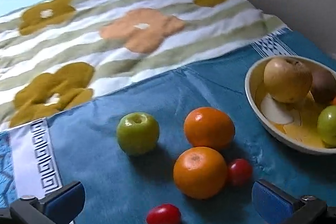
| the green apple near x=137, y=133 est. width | 52 mm |
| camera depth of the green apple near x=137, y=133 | 299 mm |
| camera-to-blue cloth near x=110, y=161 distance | 322 mm |
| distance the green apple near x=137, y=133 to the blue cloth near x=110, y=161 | 57 mm |
